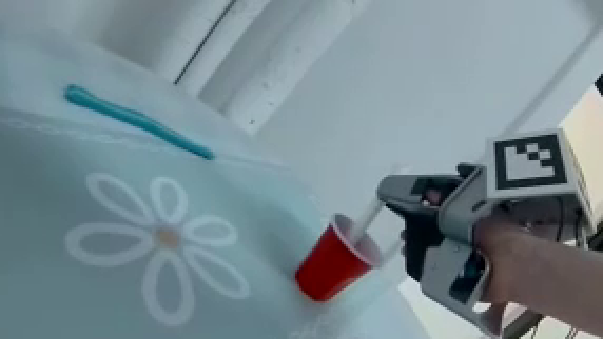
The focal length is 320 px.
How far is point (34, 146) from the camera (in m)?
0.20
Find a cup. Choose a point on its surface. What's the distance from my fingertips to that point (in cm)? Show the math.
Where the fingertips would meet: pixel (341, 338), depth ~ 11.0 cm
Cup: pixel (338, 260), depth ~ 30.8 cm
Forward = object depth - fingertip depth = 30.8 - 11.0 = 19.8 cm
Right of the fingertips ~ 1.0 cm
Down from the fingertips ~ 1.3 cm
Distance = sqrt(forward**2 + right**2 + down**2) = sqrt(19.8**2 + 1.0**2 + 1.3**2) = 19.9 cm
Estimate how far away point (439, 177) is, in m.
0.27
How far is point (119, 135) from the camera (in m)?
0.29
